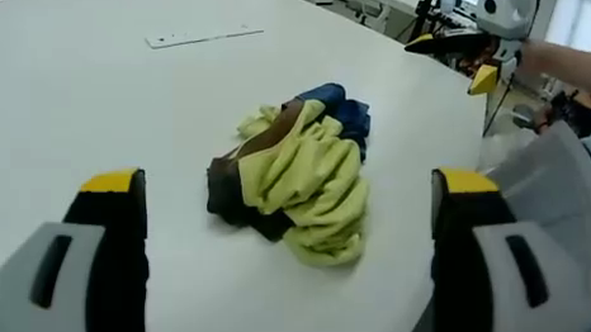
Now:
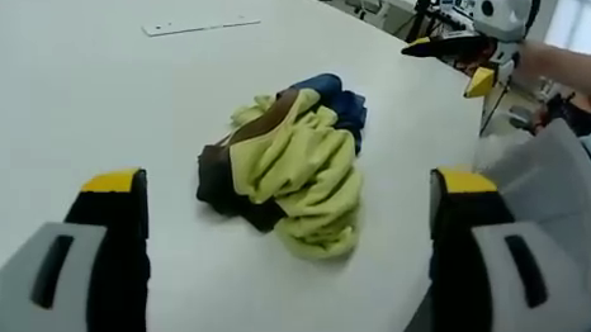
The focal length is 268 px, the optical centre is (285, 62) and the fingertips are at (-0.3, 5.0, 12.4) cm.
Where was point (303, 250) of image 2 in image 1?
[312, 258]
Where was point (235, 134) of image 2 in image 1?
[243, 147]
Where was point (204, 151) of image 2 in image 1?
[213, 164]
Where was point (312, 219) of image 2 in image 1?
[320, 229]
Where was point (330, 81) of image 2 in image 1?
[334, 91]
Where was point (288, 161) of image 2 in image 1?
[295, 173]
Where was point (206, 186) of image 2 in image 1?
[216, 198]
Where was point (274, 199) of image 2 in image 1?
[282, 210]
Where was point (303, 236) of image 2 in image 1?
[312, 245]
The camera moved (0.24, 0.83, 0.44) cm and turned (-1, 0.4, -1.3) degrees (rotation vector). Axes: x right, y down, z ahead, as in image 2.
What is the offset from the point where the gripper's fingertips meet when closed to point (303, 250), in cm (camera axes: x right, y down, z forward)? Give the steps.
Same point in image 1: (312, 258)
Lens distortion: too large to triangulate
Estimated depth ~ 19.2 cm
Right of the camera ~ 1.6 cm
Down from the camera ~ 16.5 cm
From the fingertips = (right, down, depth) - fingertips = (1.6, 16.5, 19.2) - (-0.3, 5.0, 12.4) = (1.9, 11.5, 6.8) cm
Between the fingers? no
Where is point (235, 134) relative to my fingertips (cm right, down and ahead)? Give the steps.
Same point in image 1: (243, 147)
Lens distortion: small
Corrected for the turn = (243, 147) rotated by (1, -0.4, 1.3) degrees = (239, 141)
Parallax in y = 141 - 134 = 7 px, too small to triangulate
Estimated depth ~ 25.5 cm
Right of the camera ~ -5.0 cm
Down from the camera ~ 7.2 cm
From the fingertips = (right, down, depth) - fingertips = (-5.0, 7.2, 25.5) - (-0.3, 5.0, 12.4) = (-4.7, 2.2, 13.1) cm
Between the fingers? no
